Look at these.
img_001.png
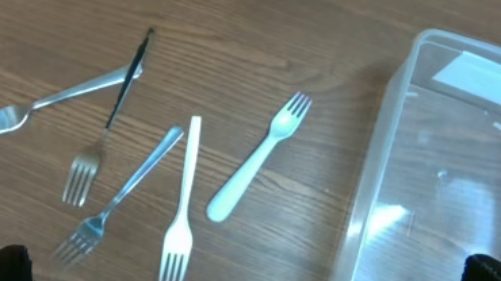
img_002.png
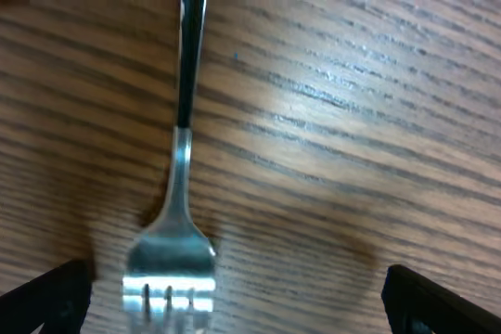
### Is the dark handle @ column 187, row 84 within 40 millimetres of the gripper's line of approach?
No.

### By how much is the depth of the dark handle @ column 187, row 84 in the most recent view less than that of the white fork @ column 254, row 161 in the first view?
368 millimetres.

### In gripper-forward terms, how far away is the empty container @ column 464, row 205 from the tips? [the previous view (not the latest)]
Approx. 297 millimetres.

